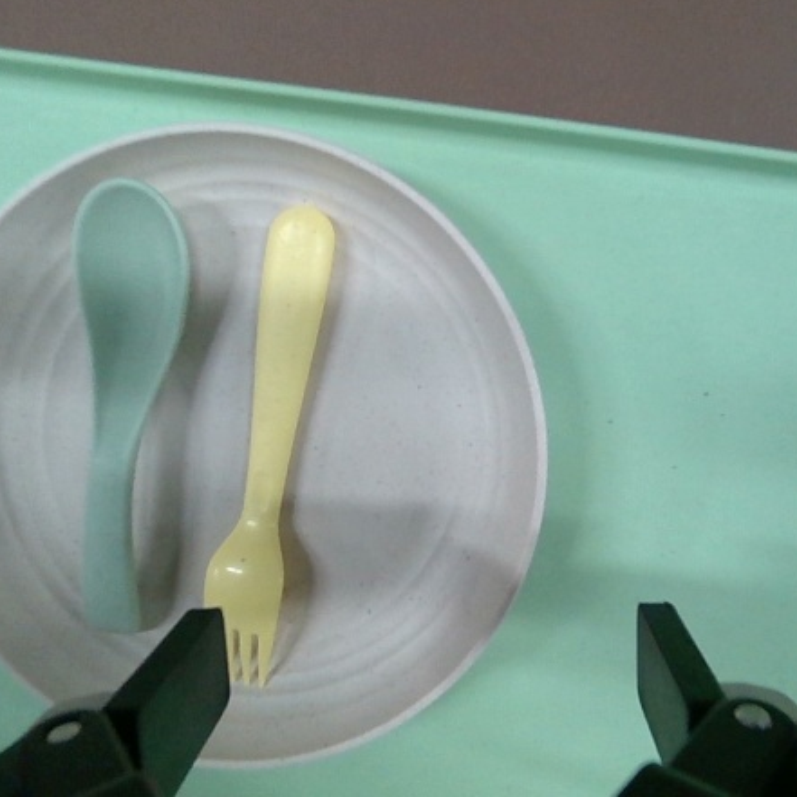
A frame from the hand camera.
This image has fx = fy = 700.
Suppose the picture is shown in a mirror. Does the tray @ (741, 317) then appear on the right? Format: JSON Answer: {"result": "no"}
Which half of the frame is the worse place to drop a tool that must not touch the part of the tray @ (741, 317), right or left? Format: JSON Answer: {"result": "right"}
